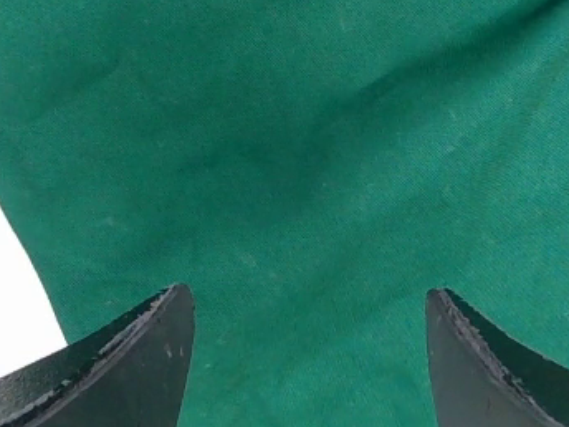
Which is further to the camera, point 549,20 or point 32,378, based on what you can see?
point 549,20

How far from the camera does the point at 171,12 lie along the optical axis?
18.3 cm

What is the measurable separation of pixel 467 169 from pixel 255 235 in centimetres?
7.1

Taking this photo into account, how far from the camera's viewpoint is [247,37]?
0.188 meters

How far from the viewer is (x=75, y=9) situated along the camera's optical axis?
17.8cm

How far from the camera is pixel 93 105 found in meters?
0.187

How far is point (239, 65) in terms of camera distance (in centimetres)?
19.1

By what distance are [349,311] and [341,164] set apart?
2.21 inches

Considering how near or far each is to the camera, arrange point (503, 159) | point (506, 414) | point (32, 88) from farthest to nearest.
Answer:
1. point (503, 159)
2. point (32, 88)
3. point (506, 414)

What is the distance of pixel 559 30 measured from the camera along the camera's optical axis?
0.197 m

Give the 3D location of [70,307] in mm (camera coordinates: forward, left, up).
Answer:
(200, 64, -28)

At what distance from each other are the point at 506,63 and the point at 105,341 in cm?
14.7

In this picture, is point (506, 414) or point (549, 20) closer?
point (506, 414)

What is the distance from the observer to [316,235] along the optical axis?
0.651 ft

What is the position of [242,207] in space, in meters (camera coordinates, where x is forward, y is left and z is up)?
(0.196, 0.012, 0.002)

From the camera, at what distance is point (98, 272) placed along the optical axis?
198mm

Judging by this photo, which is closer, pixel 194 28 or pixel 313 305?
pixel 194 28

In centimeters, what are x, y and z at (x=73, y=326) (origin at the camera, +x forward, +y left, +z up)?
(20.1, 6.4, -3.4)

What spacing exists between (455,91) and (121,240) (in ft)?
0.361

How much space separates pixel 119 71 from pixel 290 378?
0.383ft

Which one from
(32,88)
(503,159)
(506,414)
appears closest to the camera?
(506,414)

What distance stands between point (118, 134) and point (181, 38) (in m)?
0.033

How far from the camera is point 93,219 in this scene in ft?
0.641
